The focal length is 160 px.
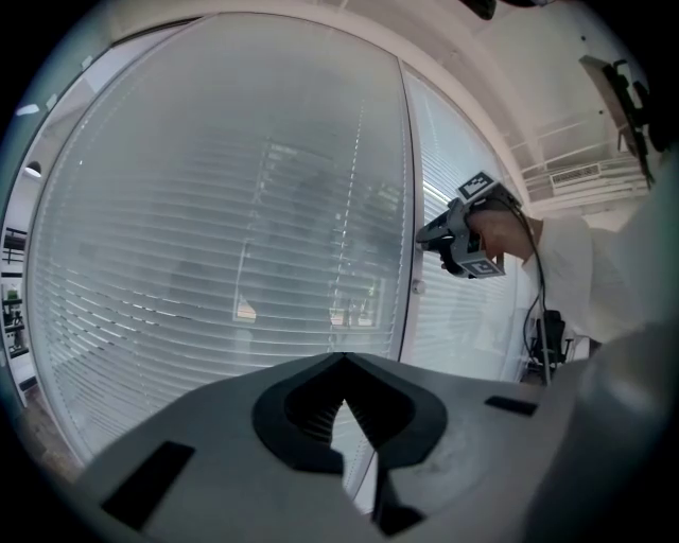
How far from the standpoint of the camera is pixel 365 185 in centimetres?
32.7

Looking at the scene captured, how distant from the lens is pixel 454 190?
1.562 feet

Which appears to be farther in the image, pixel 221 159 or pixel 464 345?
pixel 464 345

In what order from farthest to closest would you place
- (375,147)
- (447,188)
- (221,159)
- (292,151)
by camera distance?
(447,188) → (375,147) → (292,151) → (221,159)

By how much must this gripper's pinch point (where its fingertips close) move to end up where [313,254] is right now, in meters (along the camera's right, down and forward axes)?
(-0.057, -0.088, 0.169)

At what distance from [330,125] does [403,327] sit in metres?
0.500

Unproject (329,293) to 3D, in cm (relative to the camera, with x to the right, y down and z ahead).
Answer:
(-2.2, 3.6, 28.7)

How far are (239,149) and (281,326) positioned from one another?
340 mm

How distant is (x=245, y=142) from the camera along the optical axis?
23.0cm

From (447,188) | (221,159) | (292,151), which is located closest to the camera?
(221,159)

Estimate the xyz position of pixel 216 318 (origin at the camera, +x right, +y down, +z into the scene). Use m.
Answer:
(-0.199, 0.072, 0.213)

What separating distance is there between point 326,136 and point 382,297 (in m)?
0.382

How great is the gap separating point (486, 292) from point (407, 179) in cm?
59.0

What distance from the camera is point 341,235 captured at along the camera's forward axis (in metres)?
0.300

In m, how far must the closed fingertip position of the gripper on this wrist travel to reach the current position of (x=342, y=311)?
0.186

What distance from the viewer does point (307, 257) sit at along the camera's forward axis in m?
0.274

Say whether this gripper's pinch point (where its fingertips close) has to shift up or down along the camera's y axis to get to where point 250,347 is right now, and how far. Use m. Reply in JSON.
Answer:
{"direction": "down", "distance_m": 0.069}

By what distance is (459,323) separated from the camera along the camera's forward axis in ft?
1.483

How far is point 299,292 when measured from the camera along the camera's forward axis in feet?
0.877

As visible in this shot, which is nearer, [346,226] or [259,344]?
[259,344]

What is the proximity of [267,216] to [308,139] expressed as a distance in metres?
0.200

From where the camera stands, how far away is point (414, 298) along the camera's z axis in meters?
0.336

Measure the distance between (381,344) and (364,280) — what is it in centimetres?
14.6

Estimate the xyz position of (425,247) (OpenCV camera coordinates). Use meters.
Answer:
(0.185, -0.057, 0.323)

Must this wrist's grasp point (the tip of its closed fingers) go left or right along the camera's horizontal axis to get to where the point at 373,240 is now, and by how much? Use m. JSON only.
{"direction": "right", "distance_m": 0.061}

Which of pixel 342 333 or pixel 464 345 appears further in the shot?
pixel 464 345

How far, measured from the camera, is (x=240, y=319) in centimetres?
22.8
